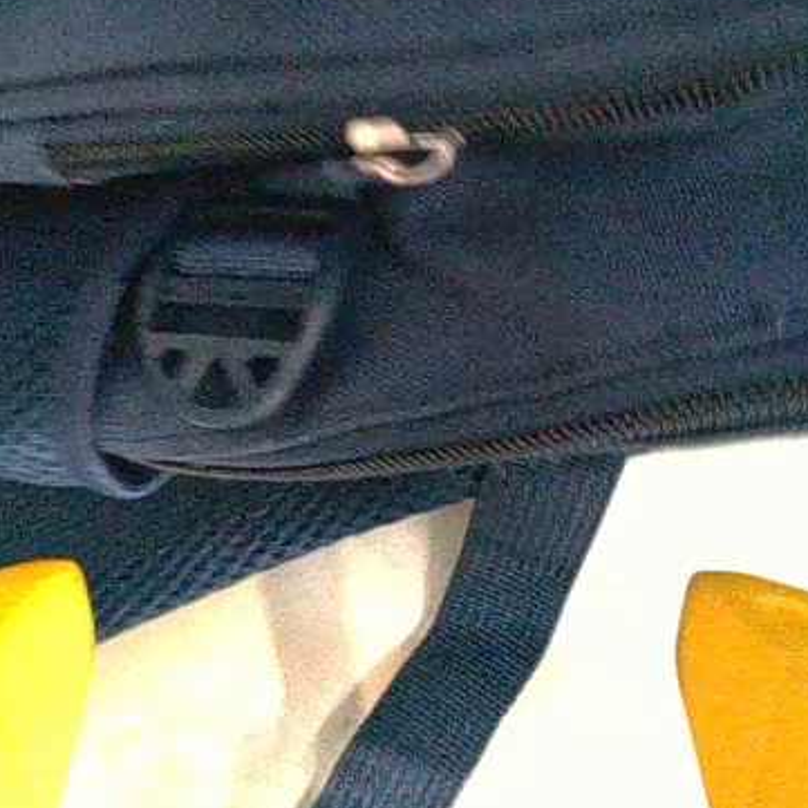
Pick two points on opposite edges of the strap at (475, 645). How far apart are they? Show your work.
Real size ≈ 2.2 cm
Edges: (434, 623), (529, 674)
Size in the image = √((529 - 434)² + (674 - 623)²) = 108 px
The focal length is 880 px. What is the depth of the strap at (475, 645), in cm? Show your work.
Depth = focal length · real size / size in the image = 880 · 2.2 / 108 = 17.9 cm
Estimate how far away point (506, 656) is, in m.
0.186
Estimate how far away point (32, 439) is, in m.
0.142
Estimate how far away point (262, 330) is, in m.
0.130
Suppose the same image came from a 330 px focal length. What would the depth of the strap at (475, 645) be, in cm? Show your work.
Depth = focal length · real size / size in the image = 330 · 2.2 / 108 = 6.7 cm
